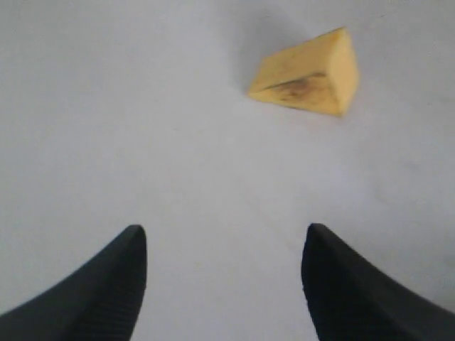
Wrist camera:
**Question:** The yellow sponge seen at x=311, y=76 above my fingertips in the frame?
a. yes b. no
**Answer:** a

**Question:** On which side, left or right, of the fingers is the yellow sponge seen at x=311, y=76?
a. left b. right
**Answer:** b

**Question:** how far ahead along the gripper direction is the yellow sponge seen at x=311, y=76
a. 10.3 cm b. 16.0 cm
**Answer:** a

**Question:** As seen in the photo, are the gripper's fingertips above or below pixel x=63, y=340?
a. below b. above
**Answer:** b

